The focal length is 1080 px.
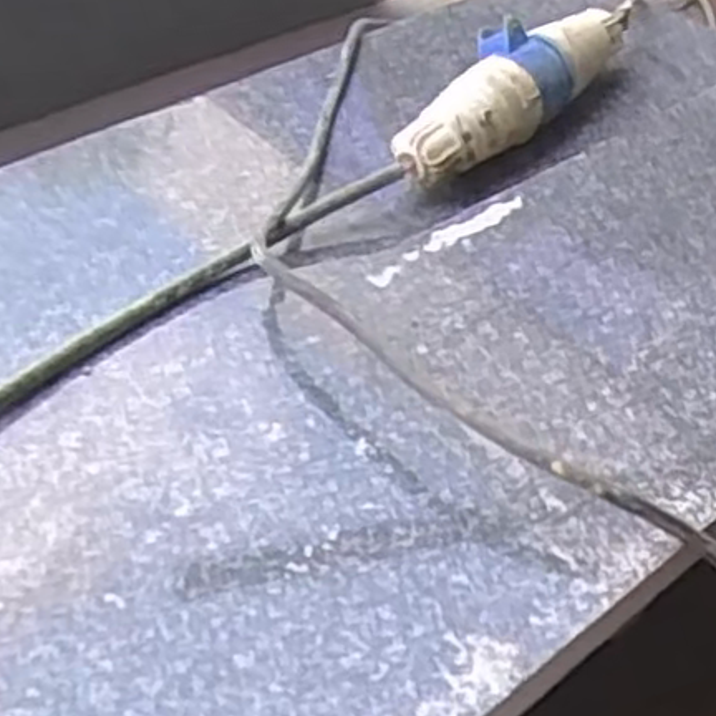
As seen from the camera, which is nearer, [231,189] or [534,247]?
[534,247]

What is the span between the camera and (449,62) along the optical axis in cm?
71.5

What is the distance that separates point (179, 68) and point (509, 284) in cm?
76.9

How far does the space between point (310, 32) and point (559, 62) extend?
0.652 metres

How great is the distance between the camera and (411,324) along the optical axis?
0.488 m

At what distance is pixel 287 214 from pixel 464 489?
203 mm

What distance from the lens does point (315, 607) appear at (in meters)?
0.389

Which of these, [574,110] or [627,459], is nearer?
[627,459]

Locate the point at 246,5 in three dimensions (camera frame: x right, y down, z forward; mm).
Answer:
(-119, -380, 1157)

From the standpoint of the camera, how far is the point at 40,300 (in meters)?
0.553

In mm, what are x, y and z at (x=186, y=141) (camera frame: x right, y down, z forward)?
(-98, -128, 645)

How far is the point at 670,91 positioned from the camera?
65.4 cm

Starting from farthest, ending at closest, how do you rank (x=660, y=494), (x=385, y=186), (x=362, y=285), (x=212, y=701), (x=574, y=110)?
(x=574, y=110), (x=385, y=186), (x=362, y=285), (x=660, y=494), (x=212, y=701)

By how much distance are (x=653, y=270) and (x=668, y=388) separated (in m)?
0.079

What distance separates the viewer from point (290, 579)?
398 millimetres

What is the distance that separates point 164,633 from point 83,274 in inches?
9.20

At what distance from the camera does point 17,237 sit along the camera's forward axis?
1.941 ft

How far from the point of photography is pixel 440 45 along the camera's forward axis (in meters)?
0.724

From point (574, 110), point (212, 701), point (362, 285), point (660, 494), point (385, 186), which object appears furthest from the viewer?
point (574, 110)

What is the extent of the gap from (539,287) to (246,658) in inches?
8.36

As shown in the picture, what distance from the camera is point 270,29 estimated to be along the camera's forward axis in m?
1.198

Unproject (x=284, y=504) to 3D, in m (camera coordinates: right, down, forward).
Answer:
(-0.025, 0.052, 0.422)
